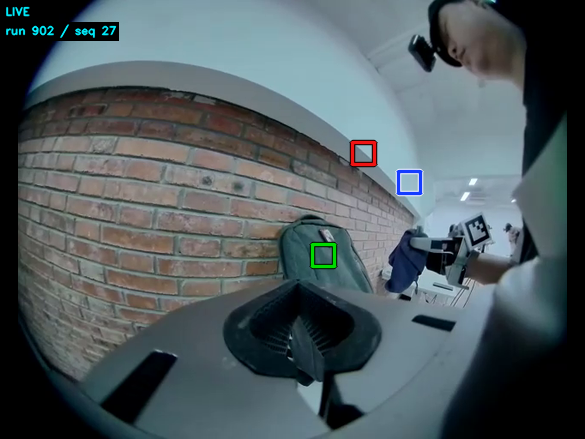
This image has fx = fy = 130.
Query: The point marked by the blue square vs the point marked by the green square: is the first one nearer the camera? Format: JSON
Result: {"estimate": false}
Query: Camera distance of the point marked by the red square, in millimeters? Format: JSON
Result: {"estimate_mm": 449}
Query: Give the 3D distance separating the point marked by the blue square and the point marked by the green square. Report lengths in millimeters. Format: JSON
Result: {"estimate_mm": 1182}
